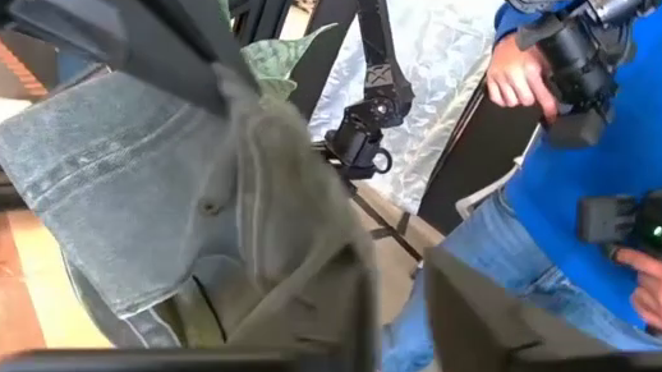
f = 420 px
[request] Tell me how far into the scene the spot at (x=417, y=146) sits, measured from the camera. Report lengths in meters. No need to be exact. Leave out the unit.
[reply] 2.36
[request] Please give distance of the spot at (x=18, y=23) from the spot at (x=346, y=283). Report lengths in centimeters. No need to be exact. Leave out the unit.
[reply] 12
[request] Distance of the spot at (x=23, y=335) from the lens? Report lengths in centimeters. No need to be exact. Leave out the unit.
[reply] 28
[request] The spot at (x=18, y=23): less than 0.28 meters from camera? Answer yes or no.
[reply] yes
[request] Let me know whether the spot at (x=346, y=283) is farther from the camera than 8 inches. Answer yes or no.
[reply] no
